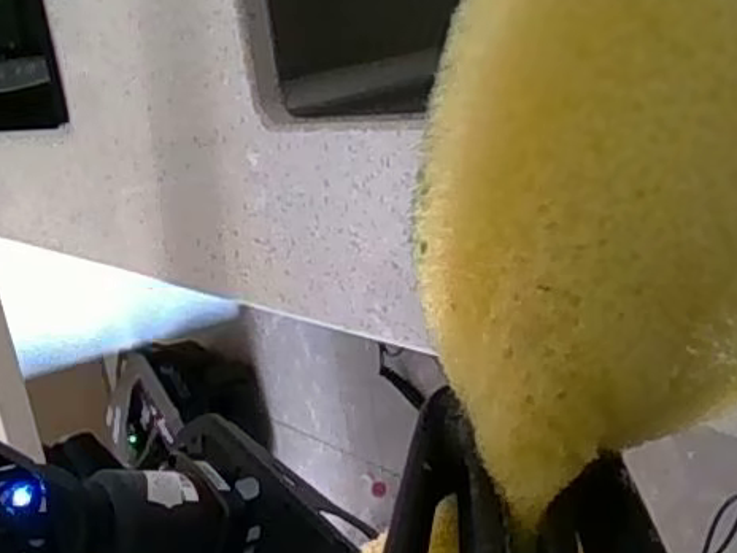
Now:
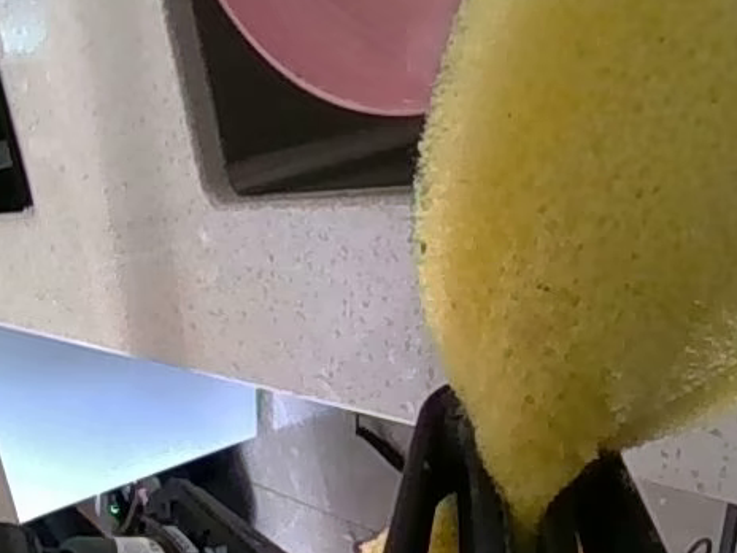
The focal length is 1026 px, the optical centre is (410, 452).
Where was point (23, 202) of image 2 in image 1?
[58, 119]
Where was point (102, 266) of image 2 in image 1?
[140, 188]
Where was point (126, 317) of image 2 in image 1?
[164, 242]
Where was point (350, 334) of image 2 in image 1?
[407, 268]
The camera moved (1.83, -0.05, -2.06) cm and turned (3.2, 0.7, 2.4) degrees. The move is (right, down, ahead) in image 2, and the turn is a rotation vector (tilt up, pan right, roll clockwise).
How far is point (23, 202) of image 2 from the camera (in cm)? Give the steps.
Match in image 1: (58, 119)
Lens distortion: small
With the camera's turn undone = (58, 119) rotated by (-3.2, -0.7, -2.4) degrees = (37, 195)
Shift in x = 37 - 23 = 14 px
Pixels from centre = 37 - 410 = -373 px
Depth = (focal length * move right - pixels from centre * move ahead) / shift = (1026 * 1.83 - (-373) * (-2.06)) / 14 = (1877.58 - 768.38) / 14 = 1109.2 / 14 = 79.2 cm
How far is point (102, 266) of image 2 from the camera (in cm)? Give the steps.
Match in image 1: (140, 188)
Lens distortion: small
With the camera's turn undone = (140, 188) rotated by (-3.2, -0.7, -2.4) degrees = (120, 259)
Shift in x = 120 - 102 = 18 px
Pixels from centre = 120 - 410 = -290 px
Depth = (focal length * move right - pixels from centre * move ahead) / shift = (1026 * 1.83 - (-290) * (-2.06)) / 18 = (1877.58 - 597.4) / 18 = 1280.18 / 18 = 71.1 cm
